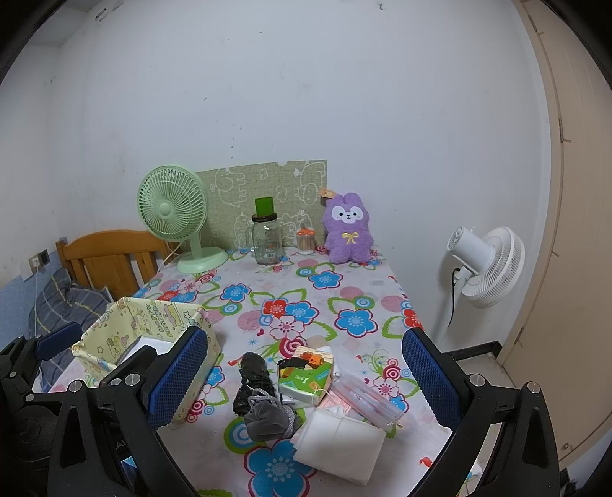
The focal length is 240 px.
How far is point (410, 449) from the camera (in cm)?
19.1
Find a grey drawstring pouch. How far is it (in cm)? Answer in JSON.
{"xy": [268, 419], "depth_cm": 20.8}
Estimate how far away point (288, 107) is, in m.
0.62
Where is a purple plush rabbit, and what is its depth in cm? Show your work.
Location: (347, 235)
Edges: (326, 231), (367, 226)
Size in pixels = √((367 − 326)² + (231 − 226)²) = 41 px
Real size ≈ 12.1 cm
Distance = focal length × real size / size in pixels = 240 × 12.1 / 41 = 70.8 cm
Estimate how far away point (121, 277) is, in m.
0.86
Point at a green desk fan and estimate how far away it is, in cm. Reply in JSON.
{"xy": [174, 218], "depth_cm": 54.4}
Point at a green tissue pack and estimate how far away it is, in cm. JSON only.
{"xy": [304, 377], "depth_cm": 26.3}
